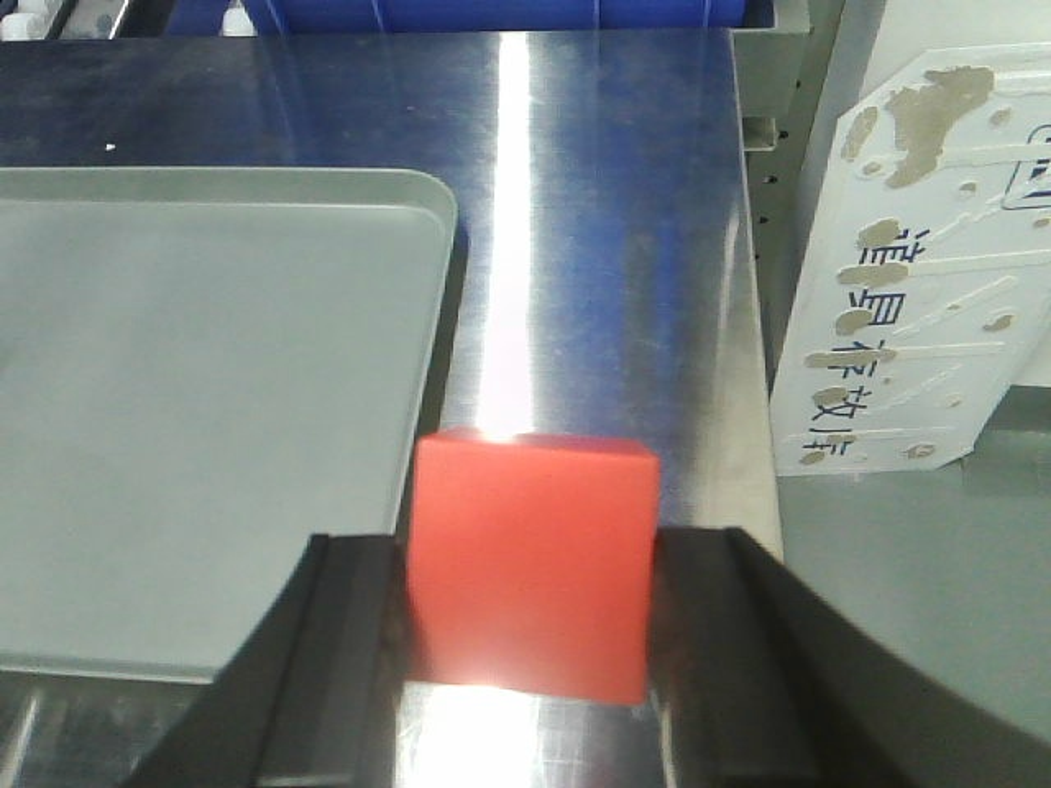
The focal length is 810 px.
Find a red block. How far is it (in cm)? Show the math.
Position in the image: (531, 542)
Opposite edges: (407, 557), (650, 573)
Apparent span = √((650 − 407)² + (573 − 557)²) = 244 px
Real span ≈ 3.1 cm
Depth = focal length × real span ÷ apparent span = 810 × 3.1 ÷ 244 = 10.3 cm
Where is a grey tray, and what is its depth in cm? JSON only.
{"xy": [217, 332], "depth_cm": 36.6}
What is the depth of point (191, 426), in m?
0.34
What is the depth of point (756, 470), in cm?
31.0
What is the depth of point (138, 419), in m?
0.34
